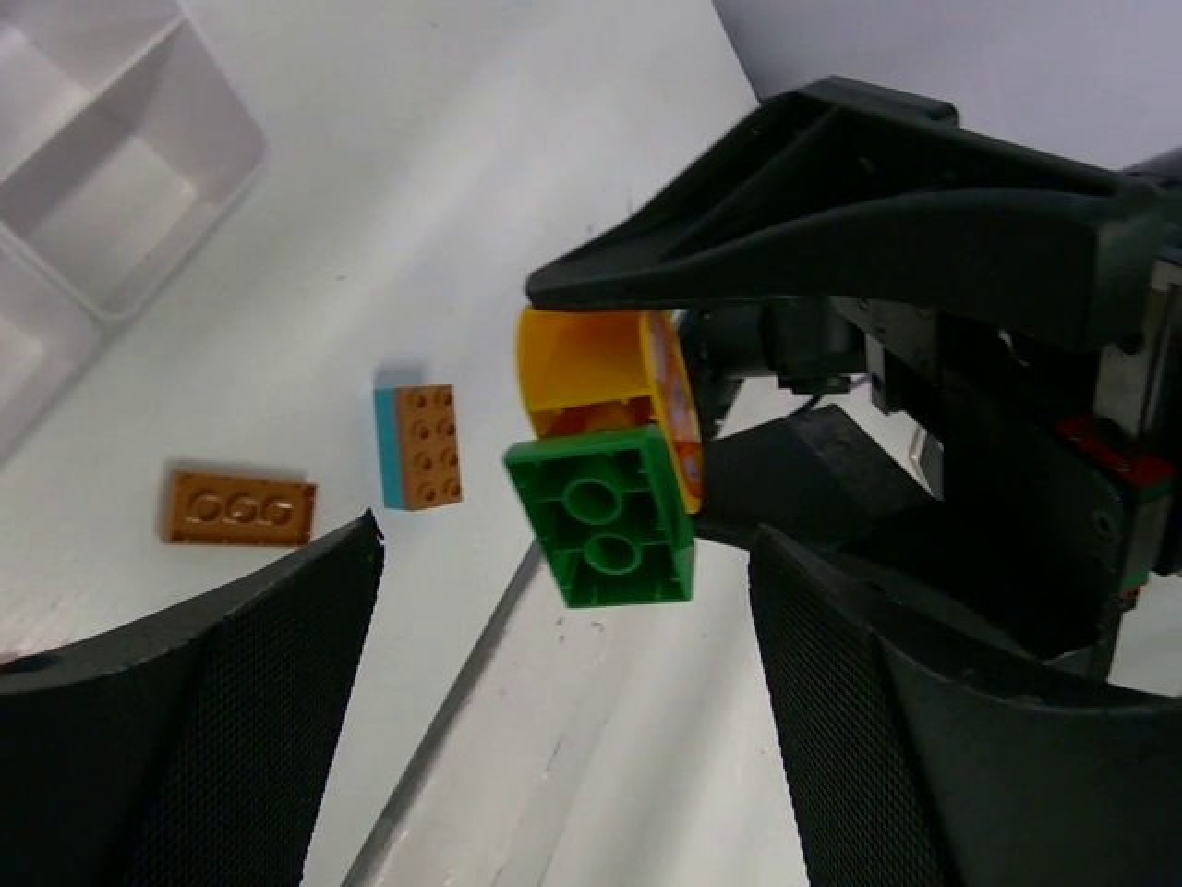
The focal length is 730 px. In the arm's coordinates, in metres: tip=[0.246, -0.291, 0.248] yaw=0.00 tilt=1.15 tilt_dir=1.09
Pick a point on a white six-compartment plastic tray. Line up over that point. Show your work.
White six-compartment plastic tray: at (133, 146)
Where the gripper would land: (193, 505)
Gap right in the picture: about -0.030 m
Gap up in the picture: about 0.150 m
Picture right, in the arm's axes = (cos(yaw), sin(yaw)) = (cos(0.00), sin(0.00)) = (1.000, 0.000)
Picture up, in the arm's axes = (-sin(yaw), cos(yaw)) = (0.000, 1.000)
Move = gap right * picture right + gap up * picture up = -0.030 * (1.000, 0.000) + 0.150 * (0.000, 1.000) = (-0.030, 0.150) m
New position = tip + move = (0.246, -0.291) + (-0.030, 0.150) = (0.216, -0.141) m
Distance to move = sqrt((-0.030)^2 + 0.150^2) = 0.153 m
Lined up before the move (within 0.02 m)? 0.153 >= 0.02, so no
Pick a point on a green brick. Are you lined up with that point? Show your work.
Green brick: at (601, 499)
Where the gripper would land: (193, 505)
Gap right in the picture: about 0.015 m
Gap up in the picture: about 0.007 m
Picture right, in the arm's axes = (cos(yaw), sin(yaw)) = (cos(0.00), sin(0.00)) = (1.000, 0.000)
Picture up, in the arm's axes = (-sin(yaw), cos(yaw)) = (0.000, 1.000)
Move = gap right * picture right + gap up * picture up = 0.015 * (1.000, 0.000) + 0.007 * (0.000, 1.000) = (0.015, 0.007) m
New position = tip + move = (0.246, -0.291) + (0.015, 0.007) = (0.261, -0.284) m
Distance to move = sqrt(0.015^2 + 0.007^2) = 0.017 m
Lined up (within 0.02 m)? 0.017 < 0.02, so yes
